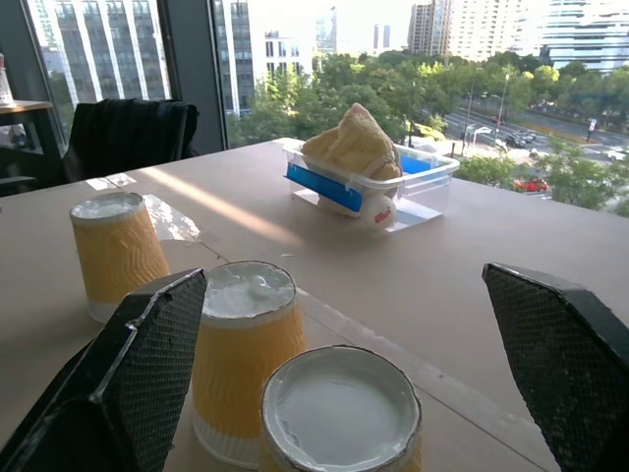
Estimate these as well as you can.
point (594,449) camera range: 6.4 cm.
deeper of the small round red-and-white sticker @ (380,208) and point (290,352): The small round red-and-white sticker @ (380,208).
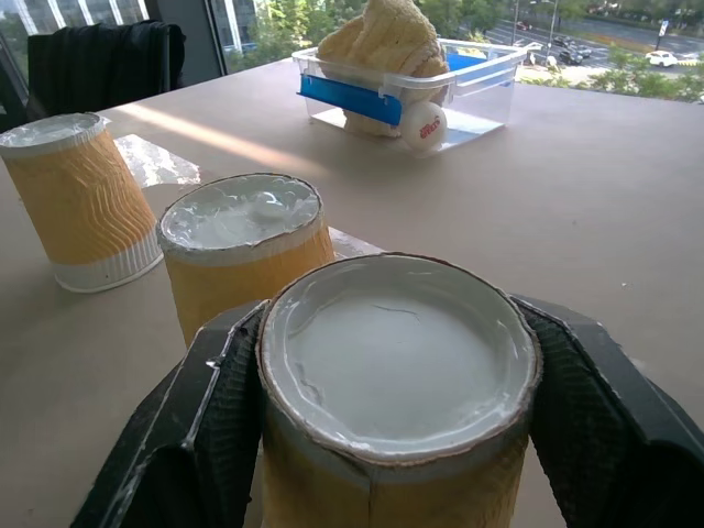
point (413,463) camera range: 6.4 cm.
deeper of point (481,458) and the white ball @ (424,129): The white ball @ (424,129).
